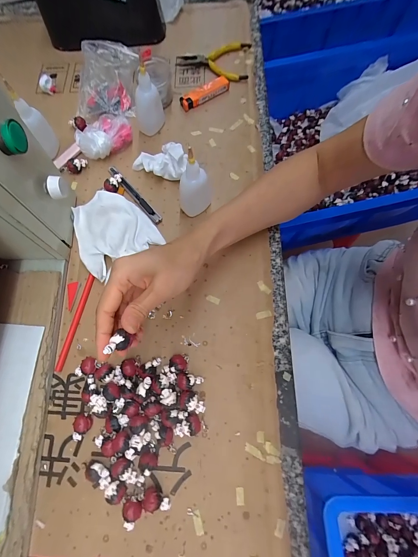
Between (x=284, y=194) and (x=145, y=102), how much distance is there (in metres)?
0.237

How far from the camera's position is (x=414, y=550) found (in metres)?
0.448

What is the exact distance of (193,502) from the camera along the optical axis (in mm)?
261

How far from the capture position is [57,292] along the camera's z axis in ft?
1.038

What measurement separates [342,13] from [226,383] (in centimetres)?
92.3

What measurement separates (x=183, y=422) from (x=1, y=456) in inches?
7.59

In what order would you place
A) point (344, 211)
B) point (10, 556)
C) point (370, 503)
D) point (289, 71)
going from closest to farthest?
point (10, 556) → point (370, 503) → point (344, 211) → point (289, 71)

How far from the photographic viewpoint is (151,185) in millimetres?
388

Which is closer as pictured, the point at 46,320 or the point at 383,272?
the point at 46,320

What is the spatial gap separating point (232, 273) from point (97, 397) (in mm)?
216

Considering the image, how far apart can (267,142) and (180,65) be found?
0.212 m

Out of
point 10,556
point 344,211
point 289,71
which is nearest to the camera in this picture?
point 10,556

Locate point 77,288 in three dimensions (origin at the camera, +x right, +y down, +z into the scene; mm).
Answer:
(-176, 14, 330)

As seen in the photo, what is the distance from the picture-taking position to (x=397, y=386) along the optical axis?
0.352m

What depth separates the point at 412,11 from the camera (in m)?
0.730

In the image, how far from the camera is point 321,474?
0.467 meters

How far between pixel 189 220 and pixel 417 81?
0.248 m

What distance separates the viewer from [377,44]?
709 mm

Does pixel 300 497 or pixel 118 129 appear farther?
pixel 118 129

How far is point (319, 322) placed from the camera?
17.63 inches

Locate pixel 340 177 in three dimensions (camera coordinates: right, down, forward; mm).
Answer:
(153, -119, 338)

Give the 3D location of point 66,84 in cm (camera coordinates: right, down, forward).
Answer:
(-26.0, -34.7, 46.4)
